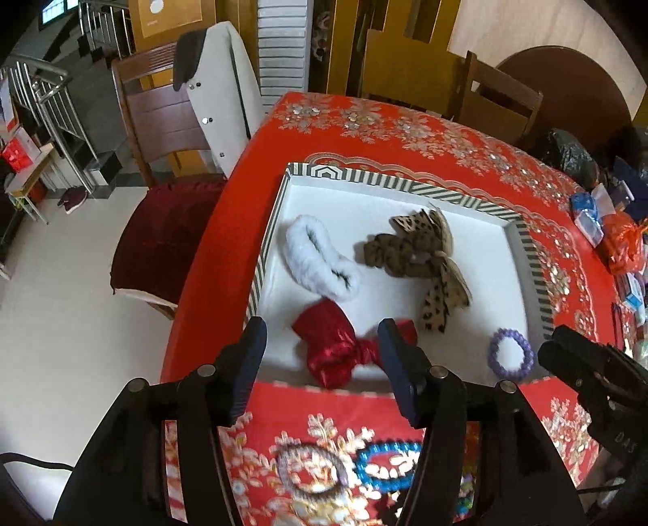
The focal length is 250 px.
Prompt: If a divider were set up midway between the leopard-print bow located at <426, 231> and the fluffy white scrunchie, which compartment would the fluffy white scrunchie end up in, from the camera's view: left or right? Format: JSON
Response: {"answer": "left"}

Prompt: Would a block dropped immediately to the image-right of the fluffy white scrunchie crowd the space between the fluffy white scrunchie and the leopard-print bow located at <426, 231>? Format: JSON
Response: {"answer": "yes"}

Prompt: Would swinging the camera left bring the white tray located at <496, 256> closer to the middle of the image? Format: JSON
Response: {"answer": "no"}

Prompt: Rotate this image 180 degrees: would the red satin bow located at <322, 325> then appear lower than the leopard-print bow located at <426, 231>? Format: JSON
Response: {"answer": "no"}

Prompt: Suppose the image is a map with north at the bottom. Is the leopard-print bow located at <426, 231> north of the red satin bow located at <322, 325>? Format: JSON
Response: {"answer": "no"}

